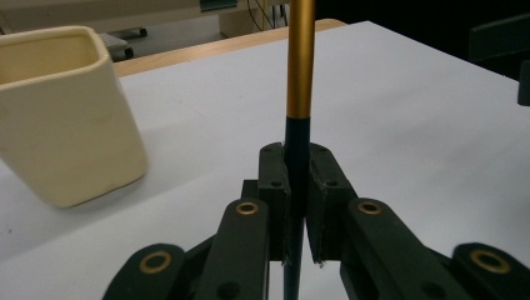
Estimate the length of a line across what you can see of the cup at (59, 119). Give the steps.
Physical size: about 12.9 cm
Edge pixels: (27, 33), (90, 199)
Apparent size = sqrt((90 - 27)^2 + (199 - 33)^2) = 178 px
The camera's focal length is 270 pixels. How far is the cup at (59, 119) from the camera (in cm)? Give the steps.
Distance from the camera = focal length * physical size / apparent size = 270 * 12.9 / 178 = 19.6 cm
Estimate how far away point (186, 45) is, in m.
1.826
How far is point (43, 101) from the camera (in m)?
0.156
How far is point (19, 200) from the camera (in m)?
0.221
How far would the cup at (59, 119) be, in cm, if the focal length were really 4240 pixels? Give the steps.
Distance from the camera = focal length * physical size / apparent size = 4240 * 12.9 / 178 = 307.3 cm
